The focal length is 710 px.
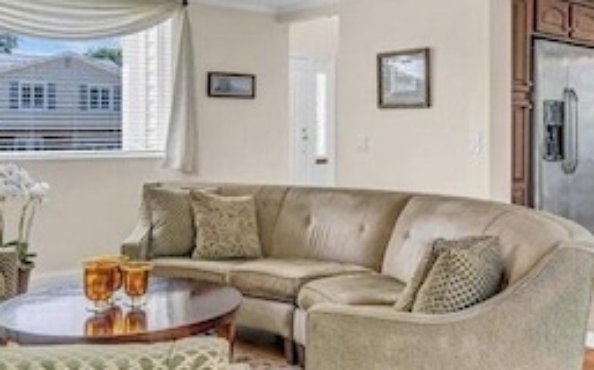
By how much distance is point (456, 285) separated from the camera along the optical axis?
240 cm

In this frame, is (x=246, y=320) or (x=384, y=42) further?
(x=384, y=42)

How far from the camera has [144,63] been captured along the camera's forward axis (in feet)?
18.7

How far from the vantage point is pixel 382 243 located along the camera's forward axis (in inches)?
153

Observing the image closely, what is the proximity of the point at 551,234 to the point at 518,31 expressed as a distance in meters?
2.82

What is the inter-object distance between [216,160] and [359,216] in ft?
7.40

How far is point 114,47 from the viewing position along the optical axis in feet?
18.2

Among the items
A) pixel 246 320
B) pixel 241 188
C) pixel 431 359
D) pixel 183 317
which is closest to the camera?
pixel 431 359

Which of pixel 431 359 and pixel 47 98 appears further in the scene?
pixel 47 98

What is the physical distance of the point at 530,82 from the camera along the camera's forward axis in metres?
4.99

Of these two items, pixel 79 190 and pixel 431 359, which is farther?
pixel 79 190

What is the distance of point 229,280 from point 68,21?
2.43 meters

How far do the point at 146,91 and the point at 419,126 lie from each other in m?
2.21

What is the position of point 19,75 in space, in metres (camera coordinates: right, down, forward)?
(-1.98, -0.81, 5.16)

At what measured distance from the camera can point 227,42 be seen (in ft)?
19.7

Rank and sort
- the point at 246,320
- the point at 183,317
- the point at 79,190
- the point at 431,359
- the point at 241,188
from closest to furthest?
1. the point at 431,359
2. the point at 183,317
3. the point at 246,320
4. the point at 241,188
5. the point at 79,190

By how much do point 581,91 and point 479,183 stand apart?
59.0 inches

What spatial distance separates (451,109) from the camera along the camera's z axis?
15.8 ft

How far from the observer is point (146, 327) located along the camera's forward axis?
264 cm

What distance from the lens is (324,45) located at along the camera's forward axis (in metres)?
8.00

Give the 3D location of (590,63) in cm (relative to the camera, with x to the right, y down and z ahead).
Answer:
(238, -98, 551)

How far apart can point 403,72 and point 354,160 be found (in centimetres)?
89

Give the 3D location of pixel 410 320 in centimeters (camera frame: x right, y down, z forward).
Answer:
(37, 42, 234)
